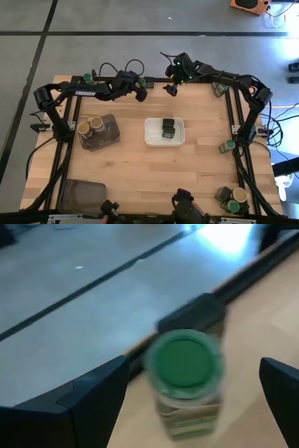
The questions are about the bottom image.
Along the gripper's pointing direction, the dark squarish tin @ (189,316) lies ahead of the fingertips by 7 cm.
